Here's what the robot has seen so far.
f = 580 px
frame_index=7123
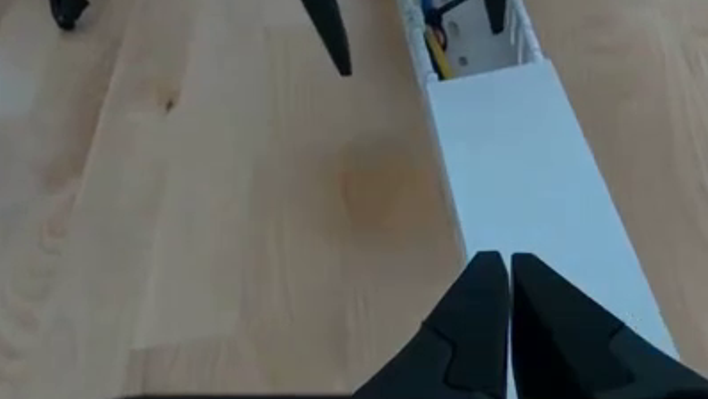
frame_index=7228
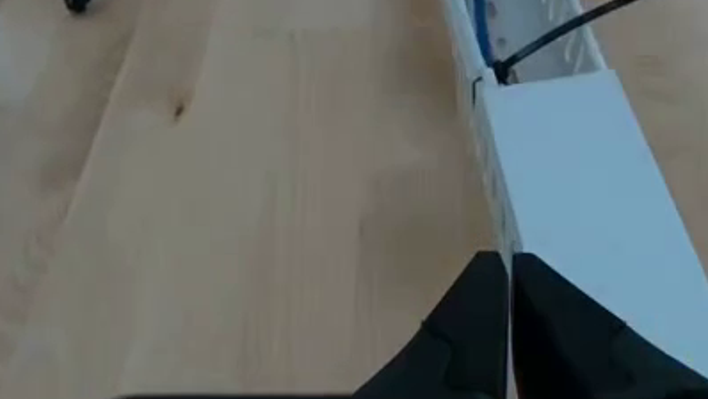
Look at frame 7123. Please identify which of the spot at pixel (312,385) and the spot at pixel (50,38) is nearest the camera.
spot at pixel (312,385)
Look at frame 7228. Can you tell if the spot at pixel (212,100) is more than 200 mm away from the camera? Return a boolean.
true
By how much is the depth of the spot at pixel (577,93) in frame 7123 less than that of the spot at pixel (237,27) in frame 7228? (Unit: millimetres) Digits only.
54
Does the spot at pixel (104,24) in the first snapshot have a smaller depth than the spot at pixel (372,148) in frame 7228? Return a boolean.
false
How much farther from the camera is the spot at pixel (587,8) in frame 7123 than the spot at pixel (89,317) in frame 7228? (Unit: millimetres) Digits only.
51
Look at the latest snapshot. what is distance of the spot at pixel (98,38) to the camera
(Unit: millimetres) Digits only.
334
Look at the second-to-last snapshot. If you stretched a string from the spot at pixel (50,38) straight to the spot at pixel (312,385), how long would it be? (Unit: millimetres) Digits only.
278
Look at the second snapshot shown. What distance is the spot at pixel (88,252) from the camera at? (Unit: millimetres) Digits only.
262
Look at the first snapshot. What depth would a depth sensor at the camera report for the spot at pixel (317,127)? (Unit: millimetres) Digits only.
292
